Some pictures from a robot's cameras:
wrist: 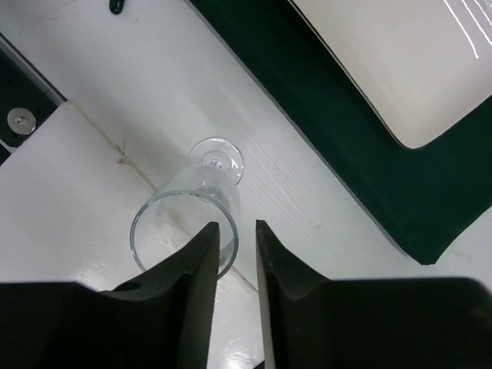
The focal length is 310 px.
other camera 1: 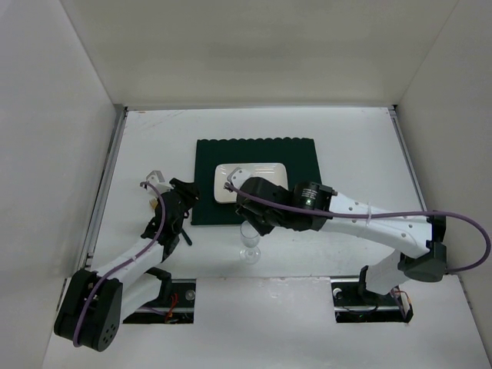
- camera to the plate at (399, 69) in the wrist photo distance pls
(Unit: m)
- 0.325 meters
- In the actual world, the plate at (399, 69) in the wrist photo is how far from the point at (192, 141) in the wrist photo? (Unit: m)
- 0.241 meters
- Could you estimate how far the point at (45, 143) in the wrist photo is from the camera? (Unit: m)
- 0.343 meters
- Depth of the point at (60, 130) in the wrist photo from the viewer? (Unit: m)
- 0.341 meters
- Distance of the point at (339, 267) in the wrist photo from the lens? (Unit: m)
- 0.397 meters
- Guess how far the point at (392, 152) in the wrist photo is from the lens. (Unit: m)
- 0.356 meters
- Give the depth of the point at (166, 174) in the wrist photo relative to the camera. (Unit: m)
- 0.359 meters
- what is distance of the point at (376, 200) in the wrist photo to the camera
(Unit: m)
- 0.370 meters
